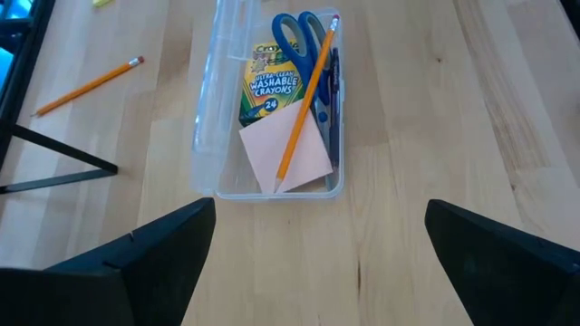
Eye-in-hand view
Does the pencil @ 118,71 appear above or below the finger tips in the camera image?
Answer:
In the camera image, the pencil @ 118,71 is above the finger tips.
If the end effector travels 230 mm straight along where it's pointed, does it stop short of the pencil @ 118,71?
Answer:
Yes
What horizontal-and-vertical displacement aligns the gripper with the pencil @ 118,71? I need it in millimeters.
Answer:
Jog 264 mm left and 39 mm up.
